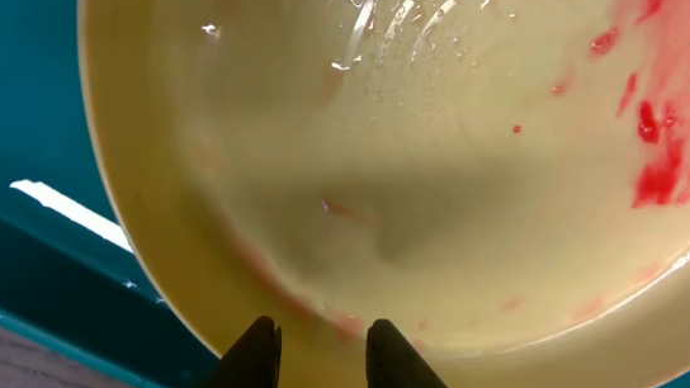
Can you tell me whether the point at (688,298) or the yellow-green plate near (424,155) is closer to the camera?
That would be the yellow-green plate near (424,155).
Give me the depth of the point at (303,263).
0.114 metres, roughly.
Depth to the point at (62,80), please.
About 0.088 metres.
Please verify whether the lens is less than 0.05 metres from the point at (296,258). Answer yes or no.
No.
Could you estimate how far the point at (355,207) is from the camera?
Roughly 0.110 metres.
